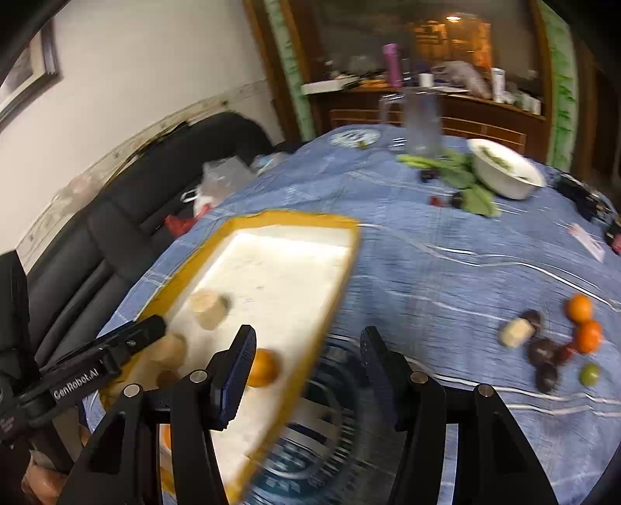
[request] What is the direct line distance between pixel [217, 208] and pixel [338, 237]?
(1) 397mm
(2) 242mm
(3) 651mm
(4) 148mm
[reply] 2
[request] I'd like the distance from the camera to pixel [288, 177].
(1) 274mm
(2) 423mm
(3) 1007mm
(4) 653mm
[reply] 2
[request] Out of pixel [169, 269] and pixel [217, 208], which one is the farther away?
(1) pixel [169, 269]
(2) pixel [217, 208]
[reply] 2
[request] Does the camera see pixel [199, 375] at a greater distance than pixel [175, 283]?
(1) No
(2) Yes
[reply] 1
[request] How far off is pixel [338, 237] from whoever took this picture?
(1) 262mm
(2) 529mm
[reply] 1
